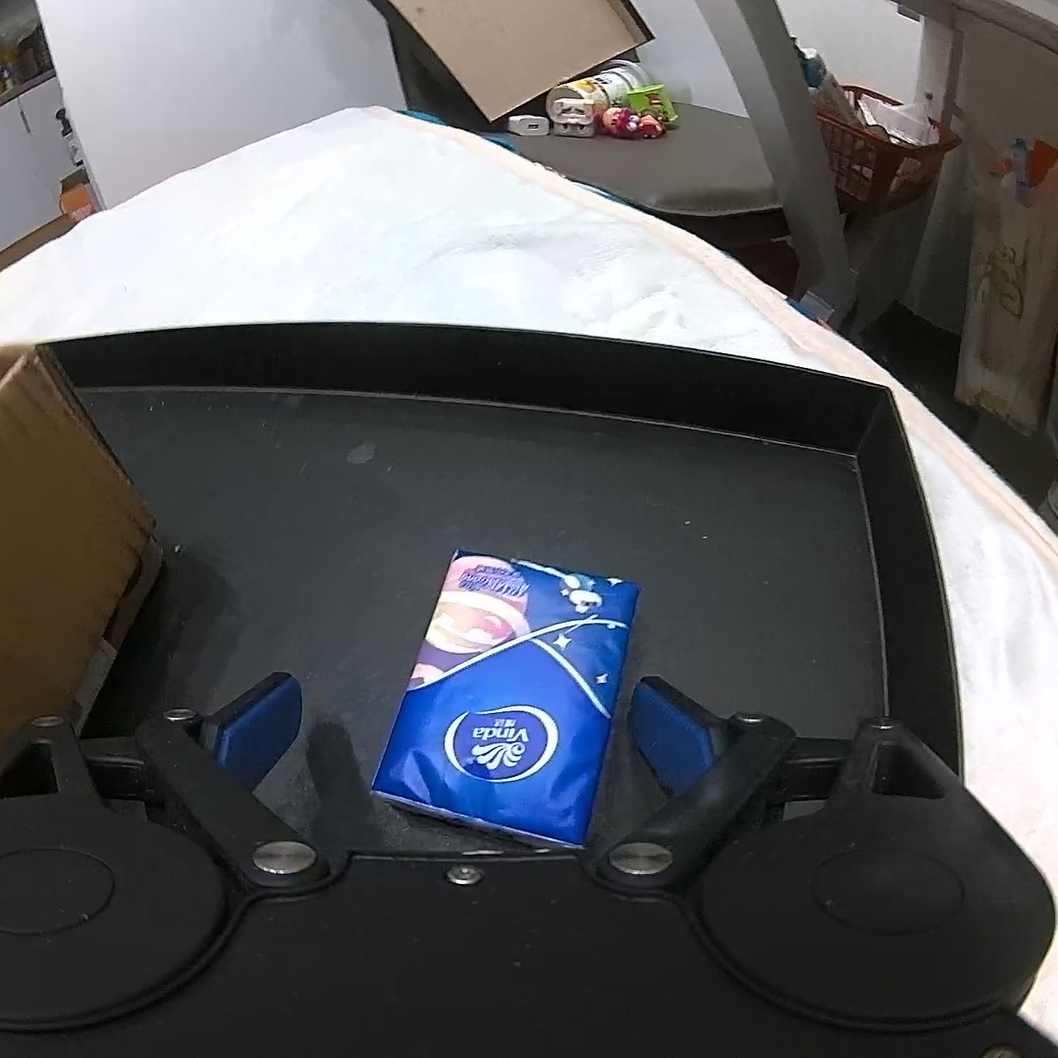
Q1. Depth-wise, which is further back, the box @ (16, 534) or the black plastic tray?
A1. black plastic tray

Q2. The blue tissue packet width (mm)? Just the number.
A2. 45

Q3. What's the 3D distance the box @ (16, 534) to the black plastic tray @ (315, 468) (mm)? Just the number.
A3. 106

